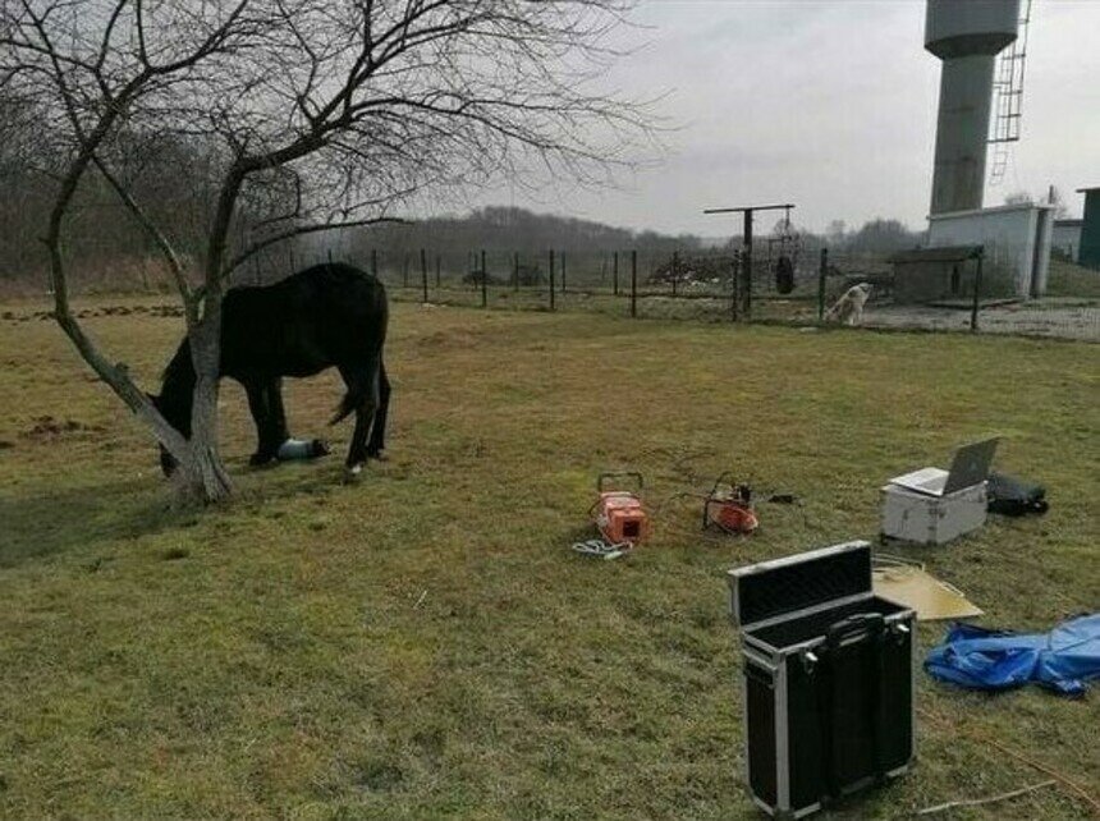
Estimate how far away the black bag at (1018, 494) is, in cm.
479.3
